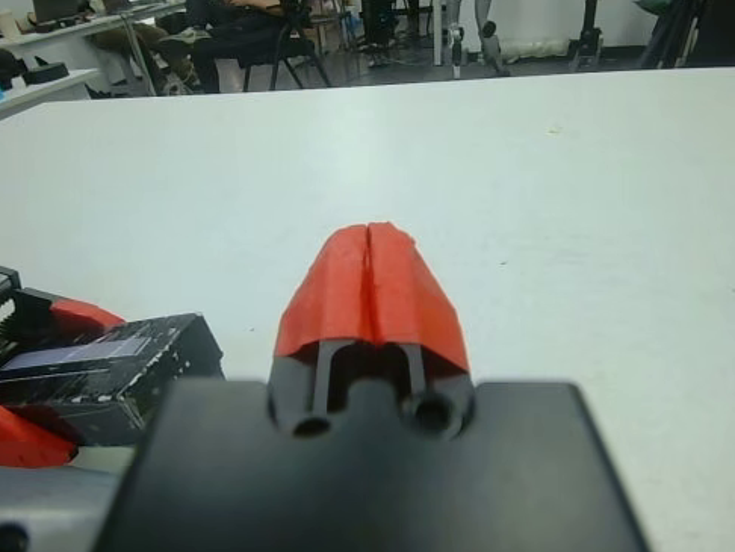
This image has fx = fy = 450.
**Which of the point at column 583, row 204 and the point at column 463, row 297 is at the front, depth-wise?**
The point at column 463, row 297 is closer to the camera.

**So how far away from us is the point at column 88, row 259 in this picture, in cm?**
33.5 cm, roughly.

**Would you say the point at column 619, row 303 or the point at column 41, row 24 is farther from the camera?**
The point at column 41, row 24 is the farther one.

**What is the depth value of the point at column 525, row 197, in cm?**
I'd say 33.0 cm.

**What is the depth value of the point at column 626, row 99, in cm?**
47.1 cm.

